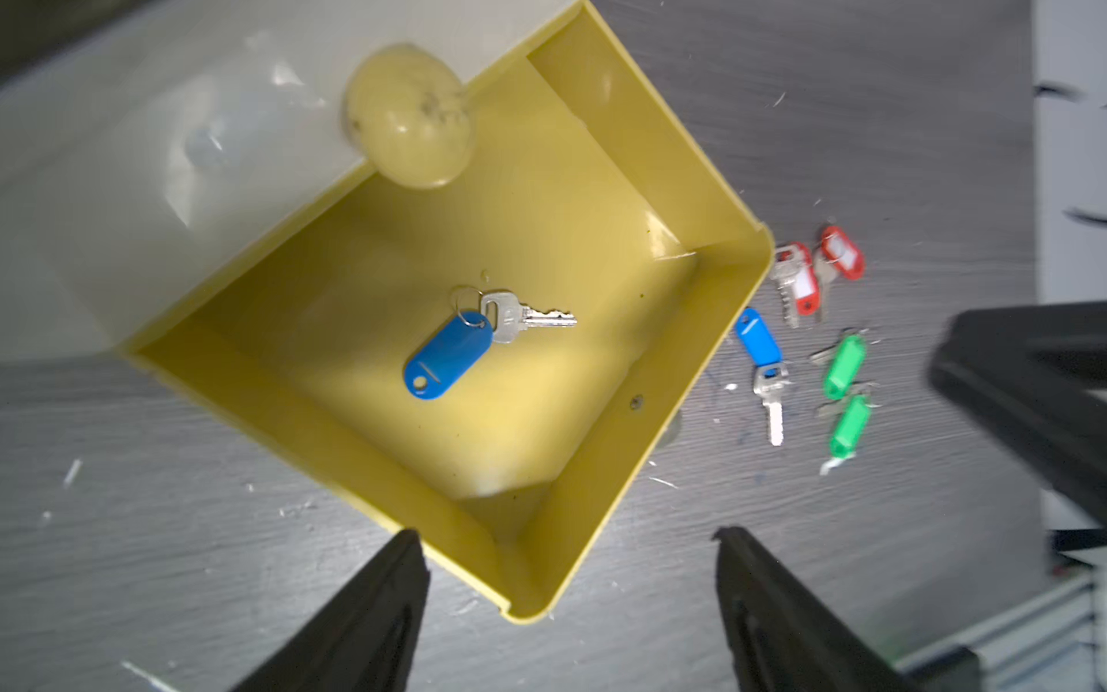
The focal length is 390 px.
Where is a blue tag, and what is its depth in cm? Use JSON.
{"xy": [459, 344], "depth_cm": 19.0}
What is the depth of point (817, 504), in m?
0.282
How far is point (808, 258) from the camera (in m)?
0.276
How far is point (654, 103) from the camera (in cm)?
17.6
